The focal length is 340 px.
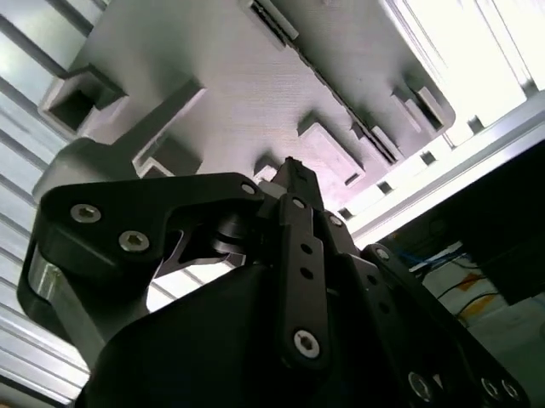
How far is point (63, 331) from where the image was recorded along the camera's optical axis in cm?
8.3

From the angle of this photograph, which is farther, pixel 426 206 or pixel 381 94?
pixel 426 206

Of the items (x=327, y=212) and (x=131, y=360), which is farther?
(x=327, y=212)

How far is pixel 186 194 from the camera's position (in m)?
0.100

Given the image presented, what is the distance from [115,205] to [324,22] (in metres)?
0.184

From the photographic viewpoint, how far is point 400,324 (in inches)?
3.26

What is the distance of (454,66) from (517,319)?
1.594 m

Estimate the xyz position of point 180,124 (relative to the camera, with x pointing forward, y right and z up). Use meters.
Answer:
(0.247, -0.066, 0.056)

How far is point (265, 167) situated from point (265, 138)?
0.022 meters

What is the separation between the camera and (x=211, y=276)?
339 millimetres

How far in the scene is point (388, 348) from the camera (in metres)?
0.073

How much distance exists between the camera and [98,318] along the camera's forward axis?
7.0 centimetres

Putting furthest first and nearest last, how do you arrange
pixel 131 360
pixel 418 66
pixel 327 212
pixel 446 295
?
pixel 446 295 > pixel 418 66 > pixel 327 212 > pixel 131 360

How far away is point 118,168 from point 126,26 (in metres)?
0.142

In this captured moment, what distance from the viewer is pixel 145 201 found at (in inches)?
3.51

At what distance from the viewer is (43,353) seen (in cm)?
41.6

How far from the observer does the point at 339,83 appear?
8.99 inches

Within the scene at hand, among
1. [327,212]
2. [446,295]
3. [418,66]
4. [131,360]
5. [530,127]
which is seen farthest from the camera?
[446,295]

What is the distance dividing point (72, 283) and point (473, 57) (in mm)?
257

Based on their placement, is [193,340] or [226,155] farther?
[226,155]

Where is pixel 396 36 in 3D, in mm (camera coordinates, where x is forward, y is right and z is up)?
(212, 79, 105)

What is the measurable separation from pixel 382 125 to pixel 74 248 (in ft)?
0.721

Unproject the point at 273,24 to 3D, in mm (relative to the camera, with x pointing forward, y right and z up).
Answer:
(189, 1, 100)
